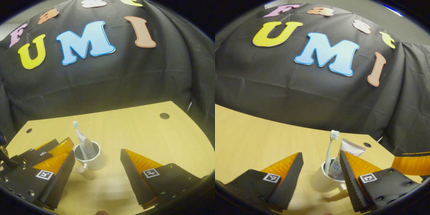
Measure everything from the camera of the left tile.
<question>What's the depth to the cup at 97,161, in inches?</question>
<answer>approx. 8.5 in</answer>
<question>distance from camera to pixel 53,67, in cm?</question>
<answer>approx. 54.6 cm</answer>
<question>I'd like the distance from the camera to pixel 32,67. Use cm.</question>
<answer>approx. 53.1 cm</answer>
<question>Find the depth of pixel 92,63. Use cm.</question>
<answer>approx. 53.4 cm</answer>
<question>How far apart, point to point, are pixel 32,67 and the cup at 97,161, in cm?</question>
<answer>approx. 84.6 cm</answer>
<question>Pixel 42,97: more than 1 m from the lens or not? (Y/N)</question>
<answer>N</answer>
